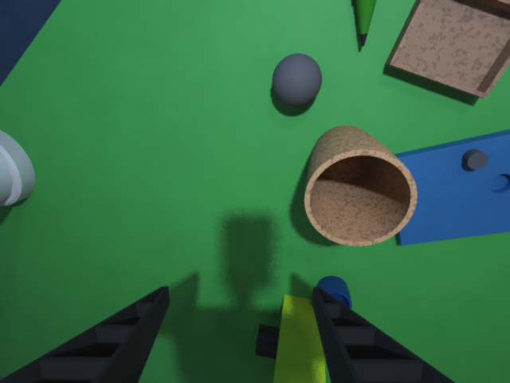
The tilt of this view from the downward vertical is 26°.
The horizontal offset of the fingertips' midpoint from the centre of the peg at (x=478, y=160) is 16.5 cm.
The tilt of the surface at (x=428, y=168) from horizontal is 0°.
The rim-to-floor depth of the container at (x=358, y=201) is 9.2 cm.
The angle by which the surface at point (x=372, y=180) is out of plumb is 4°.
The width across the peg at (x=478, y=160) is 1.4 cm.
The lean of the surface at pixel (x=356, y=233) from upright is 0°.
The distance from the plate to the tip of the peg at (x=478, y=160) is 0.9 cm.
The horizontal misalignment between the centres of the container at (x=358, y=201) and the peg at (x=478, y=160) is 9.5 cm.
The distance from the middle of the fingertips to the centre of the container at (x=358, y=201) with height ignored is 7.7 cm.
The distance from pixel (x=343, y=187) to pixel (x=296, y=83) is 9.9 cm.
